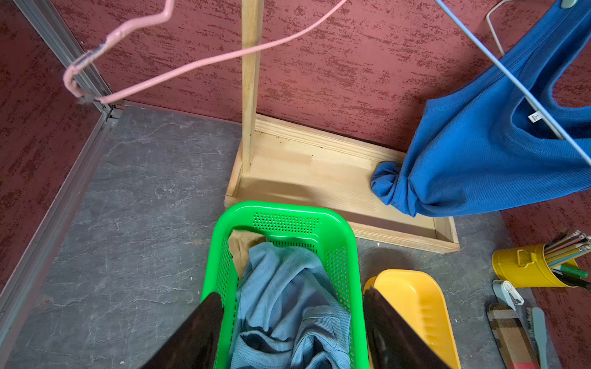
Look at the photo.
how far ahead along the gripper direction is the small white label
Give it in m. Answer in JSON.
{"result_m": 0.246}
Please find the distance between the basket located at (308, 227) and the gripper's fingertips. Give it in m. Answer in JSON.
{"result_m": 0.362}
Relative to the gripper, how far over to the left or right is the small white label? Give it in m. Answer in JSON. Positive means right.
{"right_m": 0.353}
